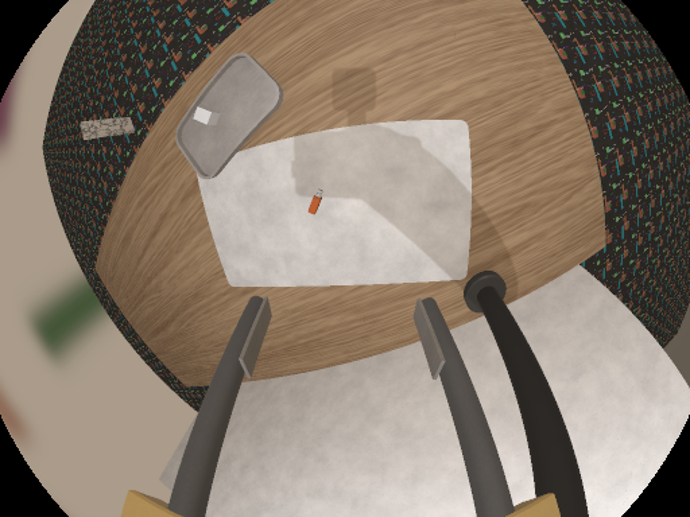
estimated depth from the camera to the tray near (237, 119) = 0.346 m
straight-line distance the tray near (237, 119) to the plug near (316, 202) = 0.221 m
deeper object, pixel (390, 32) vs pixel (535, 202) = pixel (535, 202)
